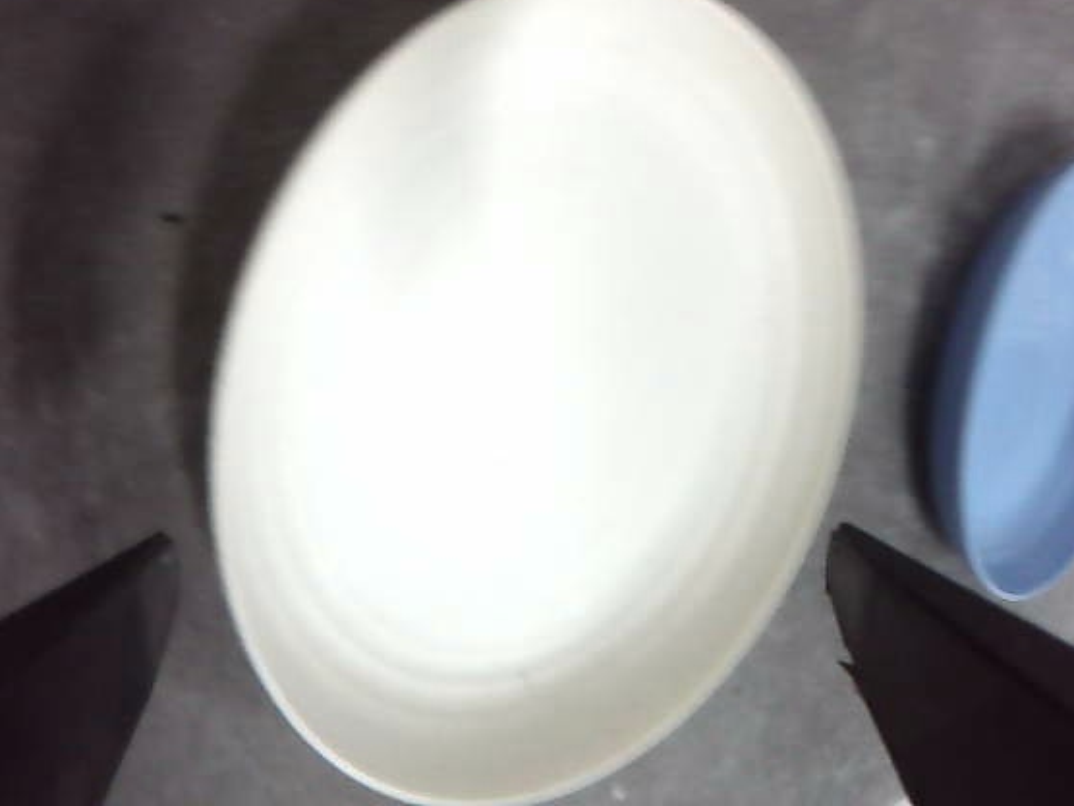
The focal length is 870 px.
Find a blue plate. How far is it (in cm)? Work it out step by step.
Pixel: (1022, 404)
Opposite edges: (1020, 205), (1020, 598)
Span in pixels = 598 - 205 = 393 px
Actual span ≈ 17.6 cm
Distance from the camera = focal length * actual span / span in pixels = 870 * 17.6 / 393 = 39.0 cm
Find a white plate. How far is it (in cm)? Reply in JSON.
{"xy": [537, 372], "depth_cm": 23.8}
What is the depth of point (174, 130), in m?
0.175
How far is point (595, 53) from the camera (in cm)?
21.9
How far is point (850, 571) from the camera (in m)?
0.113
